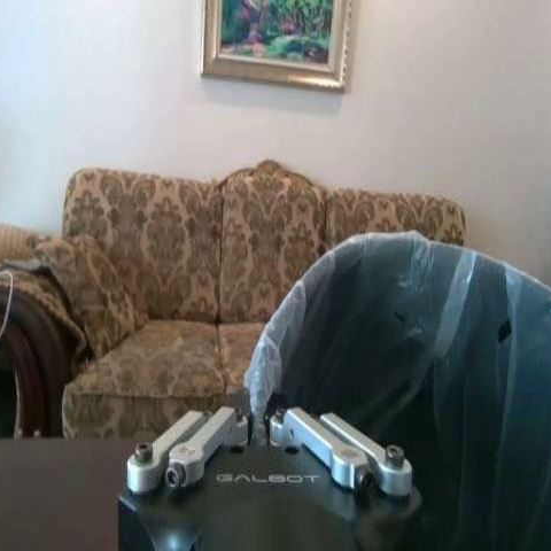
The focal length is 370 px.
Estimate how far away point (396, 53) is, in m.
2.125
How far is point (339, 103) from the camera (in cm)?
212.6
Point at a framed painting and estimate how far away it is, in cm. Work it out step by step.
Position in the image: (271, 40)
Edges: (204, 43), (347, 46)
Apparent size = √((347 - 204)² + (46 - 43)²) = 143 px
Physical size ≈ 79.1 cm
Distance = focal length · physical size / apparent size = 370 · 79.1 / 143 = 204.7 cm
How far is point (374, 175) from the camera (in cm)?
219.3
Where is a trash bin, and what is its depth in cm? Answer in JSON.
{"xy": [429, 343], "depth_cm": 27.7}
